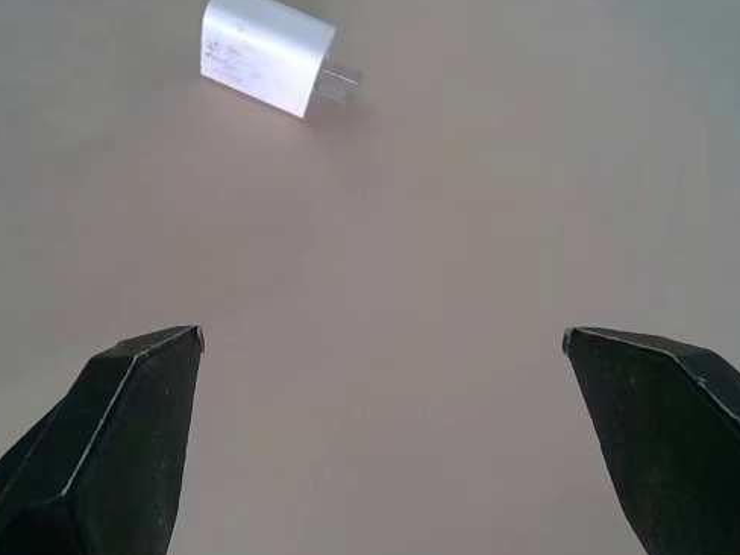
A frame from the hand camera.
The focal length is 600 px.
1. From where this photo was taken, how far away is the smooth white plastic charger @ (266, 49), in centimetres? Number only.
21.8
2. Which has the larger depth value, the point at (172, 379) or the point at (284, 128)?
point at (284, 128)
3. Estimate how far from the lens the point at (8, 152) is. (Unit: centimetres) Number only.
20.5
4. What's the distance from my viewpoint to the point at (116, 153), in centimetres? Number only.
21.8
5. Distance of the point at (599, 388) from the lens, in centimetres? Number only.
9.6
